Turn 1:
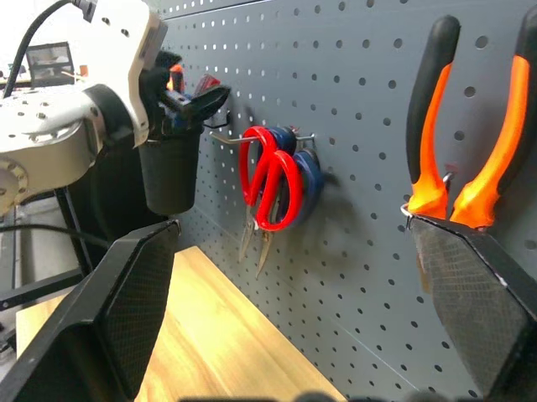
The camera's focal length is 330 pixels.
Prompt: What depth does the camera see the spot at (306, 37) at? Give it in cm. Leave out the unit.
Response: 25.5

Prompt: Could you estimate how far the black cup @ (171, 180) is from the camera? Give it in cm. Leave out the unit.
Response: 38.8

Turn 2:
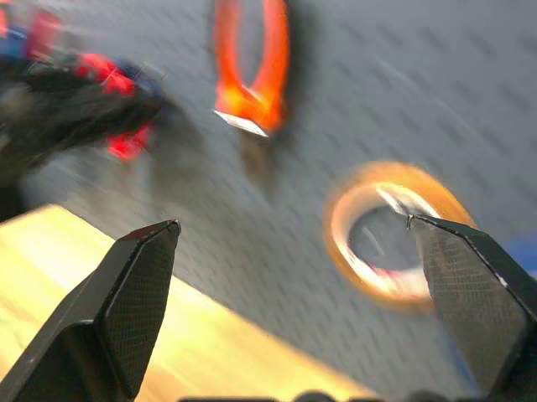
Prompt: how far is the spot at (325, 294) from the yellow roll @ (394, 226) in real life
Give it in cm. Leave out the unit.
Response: 10.7

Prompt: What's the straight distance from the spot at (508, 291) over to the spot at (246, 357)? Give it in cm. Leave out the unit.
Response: 34.3

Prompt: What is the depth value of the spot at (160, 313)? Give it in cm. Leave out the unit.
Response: 9.0

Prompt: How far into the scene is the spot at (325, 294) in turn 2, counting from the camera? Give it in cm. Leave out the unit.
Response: 31.4

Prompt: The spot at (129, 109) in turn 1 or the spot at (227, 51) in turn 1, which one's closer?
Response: spot at (129, 109) in turn 1

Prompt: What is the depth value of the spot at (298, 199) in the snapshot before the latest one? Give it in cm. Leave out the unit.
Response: 25.7

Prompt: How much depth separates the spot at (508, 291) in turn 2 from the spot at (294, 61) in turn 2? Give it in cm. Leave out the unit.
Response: 16.8

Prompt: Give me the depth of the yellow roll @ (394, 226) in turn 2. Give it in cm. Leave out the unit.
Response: 24.2

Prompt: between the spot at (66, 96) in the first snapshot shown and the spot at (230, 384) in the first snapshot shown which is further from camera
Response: spot at (230, 384) in the first snapshot shown

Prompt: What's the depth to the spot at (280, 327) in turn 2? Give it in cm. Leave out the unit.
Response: 37.5

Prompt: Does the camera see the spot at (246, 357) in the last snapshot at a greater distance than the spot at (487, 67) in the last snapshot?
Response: yes

